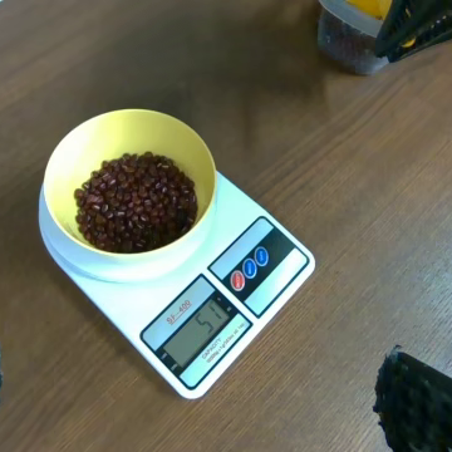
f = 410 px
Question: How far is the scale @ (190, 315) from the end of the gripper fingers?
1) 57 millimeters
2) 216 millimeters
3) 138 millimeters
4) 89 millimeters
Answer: 2

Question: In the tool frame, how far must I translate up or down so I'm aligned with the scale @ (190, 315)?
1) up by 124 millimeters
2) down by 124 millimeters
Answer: 2

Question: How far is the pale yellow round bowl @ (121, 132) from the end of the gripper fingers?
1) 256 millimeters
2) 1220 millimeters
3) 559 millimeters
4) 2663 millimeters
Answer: 1

